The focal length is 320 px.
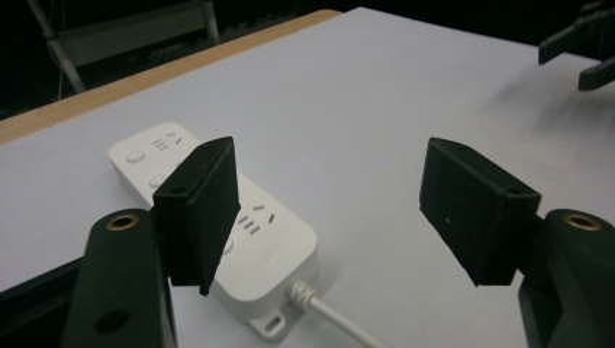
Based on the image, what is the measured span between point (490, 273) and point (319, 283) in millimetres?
150

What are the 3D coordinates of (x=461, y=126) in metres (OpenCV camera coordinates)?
(0.175, -0.054, 0.355)

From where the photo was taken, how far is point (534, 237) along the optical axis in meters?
0.075

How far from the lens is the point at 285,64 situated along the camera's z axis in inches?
18.80

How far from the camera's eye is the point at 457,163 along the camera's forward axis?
9.1 centimetres

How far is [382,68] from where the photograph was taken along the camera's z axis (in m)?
0.466

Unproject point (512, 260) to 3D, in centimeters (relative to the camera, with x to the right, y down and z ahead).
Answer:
(5.3, 2.2, 8.0)

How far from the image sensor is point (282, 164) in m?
0.305

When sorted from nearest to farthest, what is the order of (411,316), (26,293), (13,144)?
(26,293) < (411,316) < (13,144)

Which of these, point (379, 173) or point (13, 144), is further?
point (13, 144)

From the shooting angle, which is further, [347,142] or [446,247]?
[347,142]

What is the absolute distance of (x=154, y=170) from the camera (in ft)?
0.824

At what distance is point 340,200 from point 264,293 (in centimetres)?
11.7

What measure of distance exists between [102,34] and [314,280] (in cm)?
162.4

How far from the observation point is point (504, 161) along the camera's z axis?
12.20 inches

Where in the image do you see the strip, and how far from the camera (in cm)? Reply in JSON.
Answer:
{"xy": [277, 251], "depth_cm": 19.7}

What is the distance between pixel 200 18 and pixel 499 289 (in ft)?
6.261

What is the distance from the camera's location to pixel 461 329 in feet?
0.633
